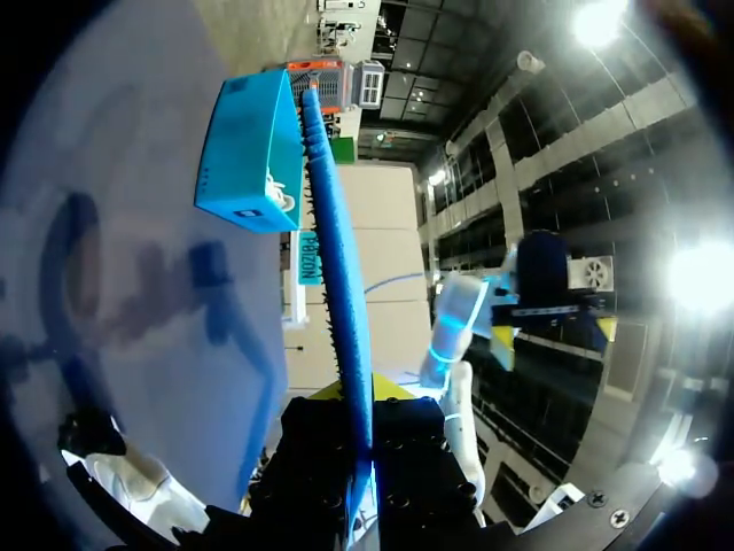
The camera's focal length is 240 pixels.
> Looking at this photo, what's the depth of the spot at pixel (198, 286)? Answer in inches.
approx. 14.3 inches
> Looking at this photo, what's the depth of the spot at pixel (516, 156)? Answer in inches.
approx. 182.2 inches
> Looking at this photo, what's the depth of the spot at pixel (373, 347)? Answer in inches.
approx. 86.4 inches
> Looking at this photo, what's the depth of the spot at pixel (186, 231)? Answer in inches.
approx. 12.5 inches
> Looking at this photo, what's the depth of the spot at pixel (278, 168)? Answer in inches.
approx. 27.0 inches
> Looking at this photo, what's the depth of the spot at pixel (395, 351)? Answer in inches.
approx. 87.2 inches
